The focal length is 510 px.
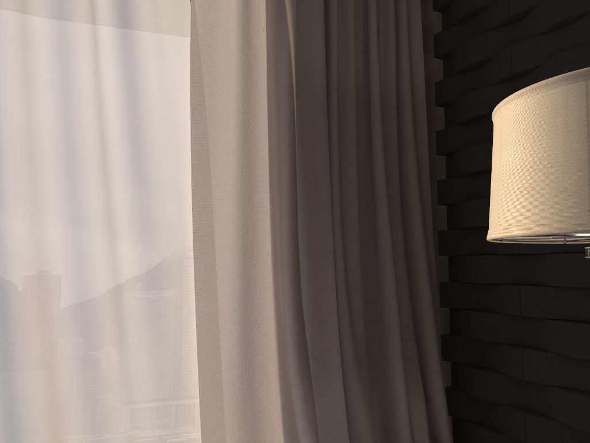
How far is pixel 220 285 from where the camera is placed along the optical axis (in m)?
1.58

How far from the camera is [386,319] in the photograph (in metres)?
1.77

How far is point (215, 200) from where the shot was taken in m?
1.59

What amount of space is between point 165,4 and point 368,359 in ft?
4.45

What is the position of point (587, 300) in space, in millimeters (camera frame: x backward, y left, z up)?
(-1383, -839, -227)

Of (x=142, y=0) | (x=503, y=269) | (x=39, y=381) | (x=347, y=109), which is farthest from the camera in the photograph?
(x=347, y=109)

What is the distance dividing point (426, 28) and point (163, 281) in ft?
5.11

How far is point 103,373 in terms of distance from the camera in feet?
4.60

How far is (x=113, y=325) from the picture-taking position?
142 cm

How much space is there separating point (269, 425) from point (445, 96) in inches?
52.9

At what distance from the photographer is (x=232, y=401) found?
5.16ft

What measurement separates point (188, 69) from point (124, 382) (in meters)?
0.93

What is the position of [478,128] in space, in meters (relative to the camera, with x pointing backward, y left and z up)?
(-1.81, -0.67, 0.34)

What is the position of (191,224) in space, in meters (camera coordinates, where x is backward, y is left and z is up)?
(-1.58, 0.31, -0.01)

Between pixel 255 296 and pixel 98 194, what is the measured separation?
0.52 m

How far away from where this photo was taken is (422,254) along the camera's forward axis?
1914 mm

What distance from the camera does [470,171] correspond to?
1785 millimetres

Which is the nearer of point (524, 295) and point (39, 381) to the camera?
point (39, 381)

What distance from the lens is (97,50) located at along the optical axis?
4.87 ft

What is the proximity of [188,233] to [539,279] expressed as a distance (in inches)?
43.2

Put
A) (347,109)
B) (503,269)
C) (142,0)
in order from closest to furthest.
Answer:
(142,0) → (503,269) → (347,109)

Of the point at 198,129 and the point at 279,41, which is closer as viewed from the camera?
the point at 198,129

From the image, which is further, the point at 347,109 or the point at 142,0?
the point at 347,109
